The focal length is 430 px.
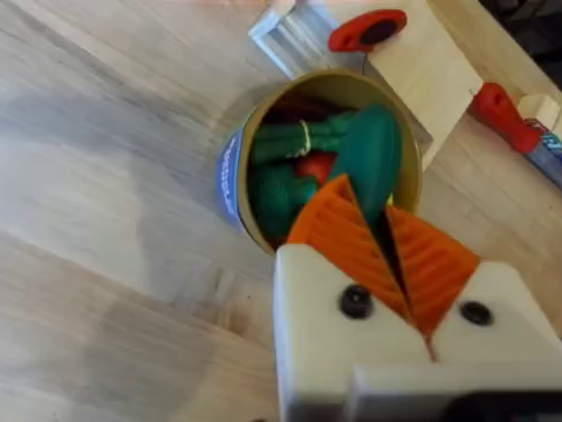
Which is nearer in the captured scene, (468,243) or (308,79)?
(308,79)

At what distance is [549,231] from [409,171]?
1.074 feet

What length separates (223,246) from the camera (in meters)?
0.362

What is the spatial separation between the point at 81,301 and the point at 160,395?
0.324 ft

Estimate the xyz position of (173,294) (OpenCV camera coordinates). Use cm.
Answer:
(-8.7, 6.8, 34.3)

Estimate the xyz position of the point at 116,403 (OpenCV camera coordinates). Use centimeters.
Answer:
(-12.7, 14.8, 32.2)

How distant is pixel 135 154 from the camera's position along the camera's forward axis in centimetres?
33.3

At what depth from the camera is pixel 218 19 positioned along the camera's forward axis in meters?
0.368

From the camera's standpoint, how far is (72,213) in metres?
0.312

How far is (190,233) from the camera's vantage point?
1.149 feet

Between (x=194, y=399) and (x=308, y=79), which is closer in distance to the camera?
(x=308, y=79)

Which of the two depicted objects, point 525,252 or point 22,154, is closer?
point 22,154

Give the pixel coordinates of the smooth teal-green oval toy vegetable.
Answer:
[371, 154]

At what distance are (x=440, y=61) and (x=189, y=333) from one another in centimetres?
33.6

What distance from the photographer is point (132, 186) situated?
0.332 m

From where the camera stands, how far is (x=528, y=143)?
52.0 centimetres

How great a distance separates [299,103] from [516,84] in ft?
1.182

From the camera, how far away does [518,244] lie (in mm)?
521
